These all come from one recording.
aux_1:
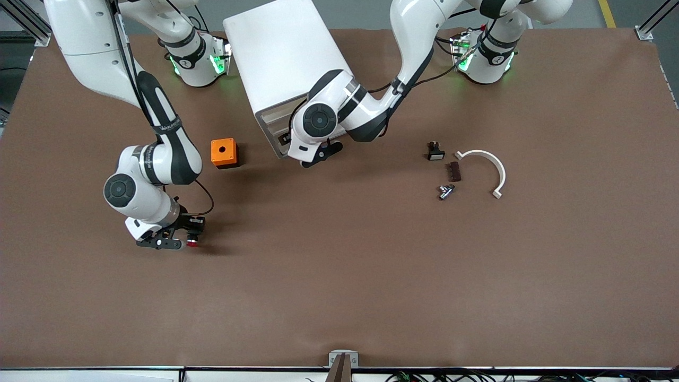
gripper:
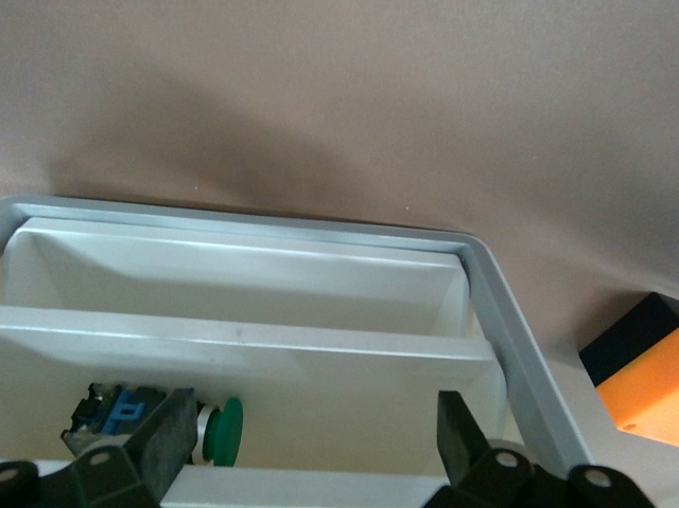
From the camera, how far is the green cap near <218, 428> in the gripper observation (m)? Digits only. 0.201
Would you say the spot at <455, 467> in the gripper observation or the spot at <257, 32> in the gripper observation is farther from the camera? spot at <257, 32> in the gripper observation
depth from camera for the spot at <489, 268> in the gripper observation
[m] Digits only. 0.235
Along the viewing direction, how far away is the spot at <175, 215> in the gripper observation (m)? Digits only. 0.235
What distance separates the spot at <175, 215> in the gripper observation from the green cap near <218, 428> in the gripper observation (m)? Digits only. 0.119
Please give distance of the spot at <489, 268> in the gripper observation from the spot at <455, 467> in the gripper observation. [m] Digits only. 0.134
